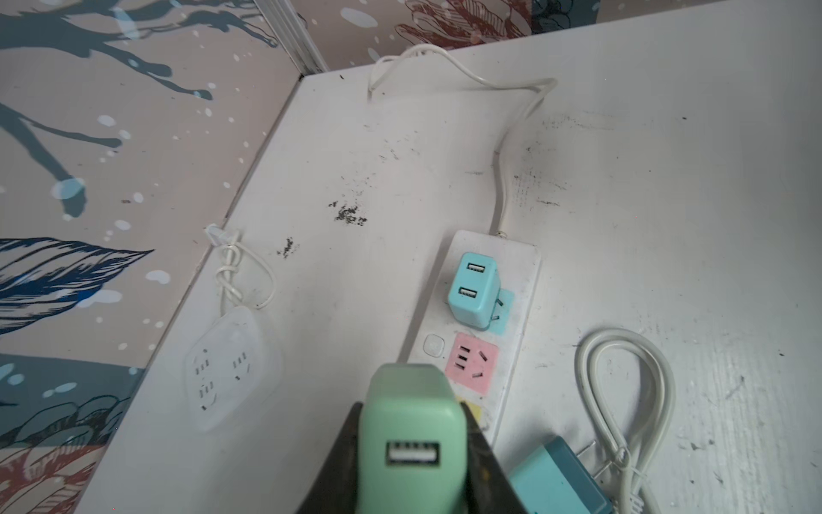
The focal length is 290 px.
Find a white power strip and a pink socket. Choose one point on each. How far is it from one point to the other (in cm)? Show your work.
White power strip: pixel (525, 275), depth: about 23.3 cm
Pink socket: pixel (473, 362), depth: about 21.8 cm
Offset across the image: about 7.5 cm
Depth offset = 23.3 - 21.8 = 1.5 cm
Straight-line distance = sqrt(offset across the image^2 + depth offset^2) = sqrt(7.5^2 + 1.5^2) = 7.6 cm
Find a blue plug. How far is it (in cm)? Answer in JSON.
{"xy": [471, 289], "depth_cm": 19.5}
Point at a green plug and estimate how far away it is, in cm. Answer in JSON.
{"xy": [409, 401], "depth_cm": 7.2}
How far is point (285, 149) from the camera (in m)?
0.475
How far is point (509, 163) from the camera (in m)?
0.318
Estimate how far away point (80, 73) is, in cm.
32.9
